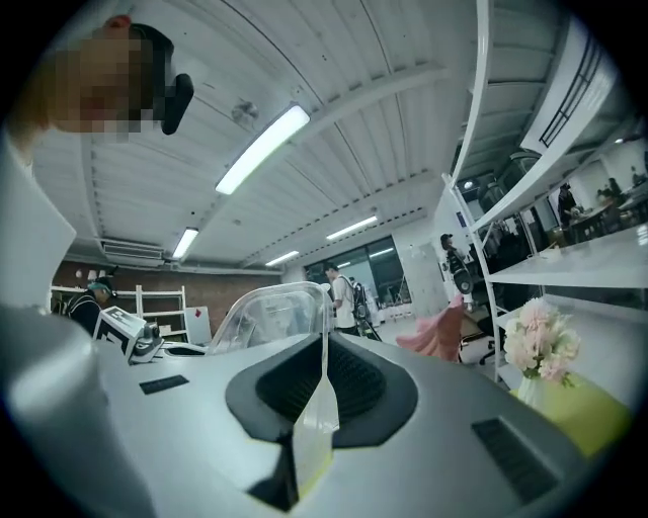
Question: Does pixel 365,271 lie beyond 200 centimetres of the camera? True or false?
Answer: true

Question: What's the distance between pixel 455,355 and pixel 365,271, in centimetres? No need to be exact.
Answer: My estimate is 382 centimetres.

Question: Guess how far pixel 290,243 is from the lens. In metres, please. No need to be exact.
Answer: Its depth is about 3.84 metres.

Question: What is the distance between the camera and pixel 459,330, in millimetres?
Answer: About 1120 millimetres from the camera.

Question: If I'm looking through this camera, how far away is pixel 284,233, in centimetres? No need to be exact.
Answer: It's 369 centimetres away.

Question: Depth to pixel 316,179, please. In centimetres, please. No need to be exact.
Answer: Its depth is about 220 centimetres.

